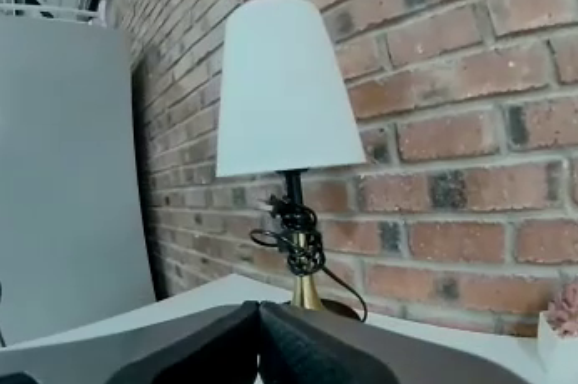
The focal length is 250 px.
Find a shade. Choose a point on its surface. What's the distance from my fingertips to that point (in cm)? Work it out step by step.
Where the fingertips would meet: at (242, 296), depth ≈ 10.7 cm
Shade: at (284, 107), depth ≈ 20.8 cm
Forward = object depth − fingertip depth = 20.8 − 10.7 = 10.1 cm
Right of the fingertips ≈ 3.0 cm
Down from the fingertips ≈ -11.3 cm
Distance = √(forward² + right² + down²) = √(10.1² + 3.0² + (-11.3)²) = 15.4 cm
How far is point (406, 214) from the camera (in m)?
0.28
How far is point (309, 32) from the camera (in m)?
0.22
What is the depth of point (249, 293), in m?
0.43
